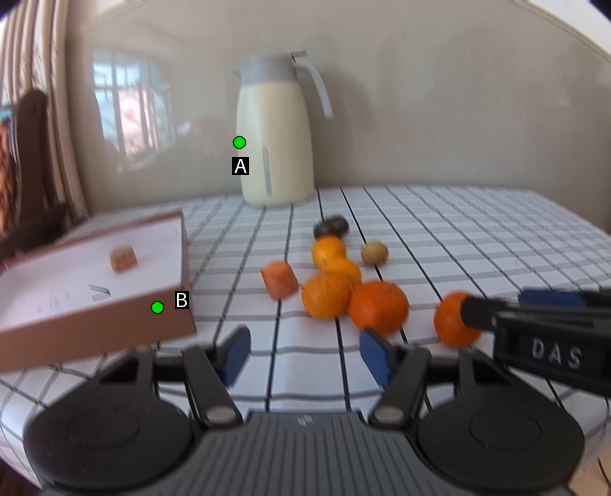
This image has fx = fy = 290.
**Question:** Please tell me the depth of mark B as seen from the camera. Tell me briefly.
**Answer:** Its depth is about 18.3 cm.

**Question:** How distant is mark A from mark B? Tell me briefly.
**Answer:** I get 34.7 cm.

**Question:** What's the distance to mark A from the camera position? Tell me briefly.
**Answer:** Close to 43.9 cm.

